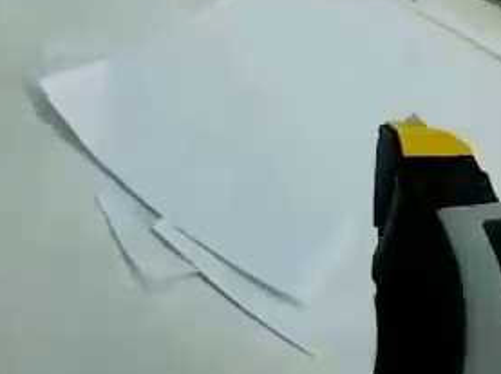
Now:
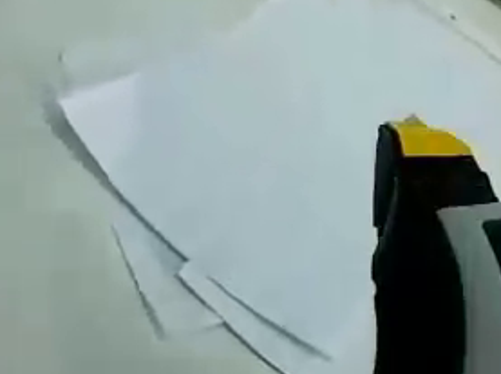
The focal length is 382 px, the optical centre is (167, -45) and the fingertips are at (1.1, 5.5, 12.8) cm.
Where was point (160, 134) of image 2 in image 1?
[133, 110]
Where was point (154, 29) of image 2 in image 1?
[126, 22]
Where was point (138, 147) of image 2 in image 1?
[116, 123]
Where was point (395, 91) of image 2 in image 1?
[360, 71]
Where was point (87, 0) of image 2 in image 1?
out of view
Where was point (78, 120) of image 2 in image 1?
[59, 101]
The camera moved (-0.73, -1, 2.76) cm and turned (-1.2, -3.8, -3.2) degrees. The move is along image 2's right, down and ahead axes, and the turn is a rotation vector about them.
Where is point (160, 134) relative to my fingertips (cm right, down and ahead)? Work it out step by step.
In image 1: (133, 110)
Lens distortion: too large to triangulate
Estimated depth ~ 20.6 cm
Right of the camera ~ -0.4 cm
Down from the camera ~ 10.5 cm
From the fingertips = (right, down, depth) - fingertips = (-0.4, 10.5, 20.6) - (1.1, 5.5, 12.8) = (-1.5, 5.0, 7.8) cm
Between the fingers? no
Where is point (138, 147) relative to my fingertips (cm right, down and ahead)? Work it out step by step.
In image 1: (116, 123)
Lens distortion: too large to triangulate
Estimated depth ~ 19.3 cm
Right of the camera ~ -1.6 cm
Down from the camera ~ 10.7 cm
From the fingertips = (right, down, depth) - fingertips = (-1.6, 10.7, 19.3) - (1.1, 5.5, 12.8) = (-2.7, 5.2, 6.5) cm
Between the fingers? no
